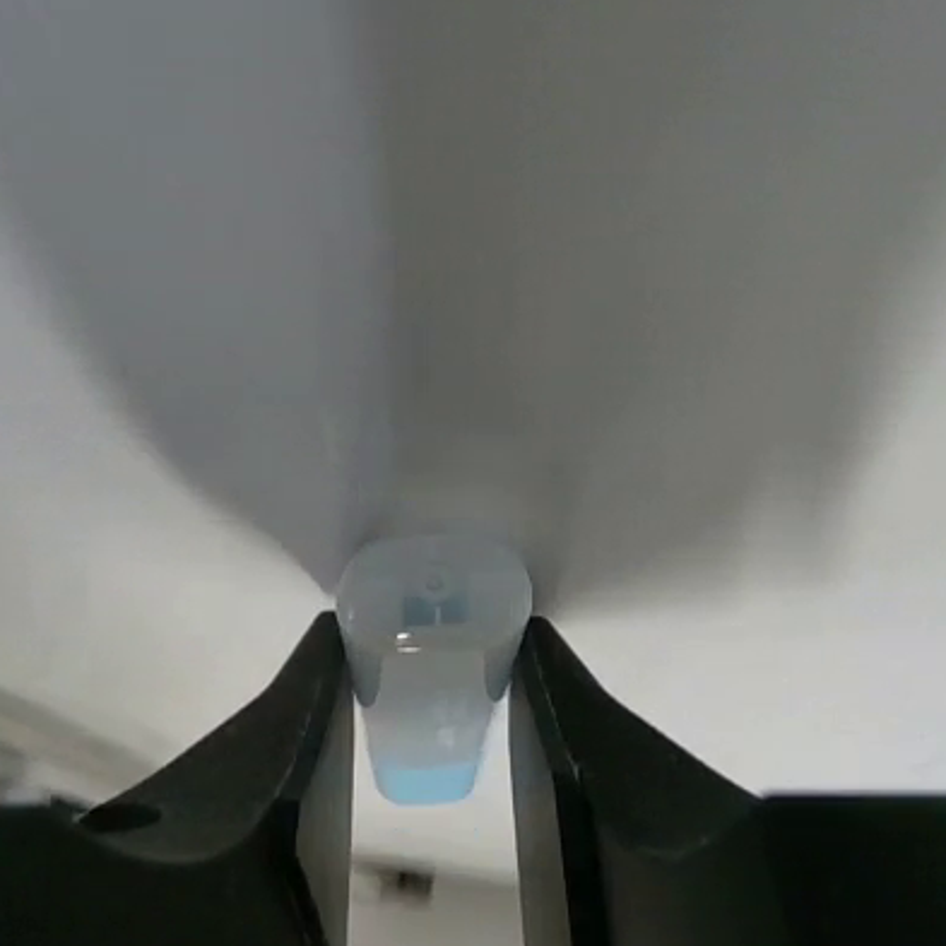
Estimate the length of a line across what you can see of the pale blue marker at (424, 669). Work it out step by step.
True span ≈ 2.1 cm
Edges: (352, 669), (511, 669)
Span in pixels = 511 − 352 = 159 px
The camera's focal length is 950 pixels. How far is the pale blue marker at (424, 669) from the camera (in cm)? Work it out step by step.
Distance from the camera = focal length × true span ÷ span in pixels = 950 × 2.1 ÷ 159 = 12.5 cm
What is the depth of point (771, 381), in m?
0.085
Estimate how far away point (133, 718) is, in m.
0.279
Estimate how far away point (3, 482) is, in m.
0.135
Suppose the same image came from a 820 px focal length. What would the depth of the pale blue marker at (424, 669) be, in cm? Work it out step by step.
Distance from the camera = focal length × true span ÷ span in pixels = 820 × 2.1 ÷ 159 = 10.8 cm
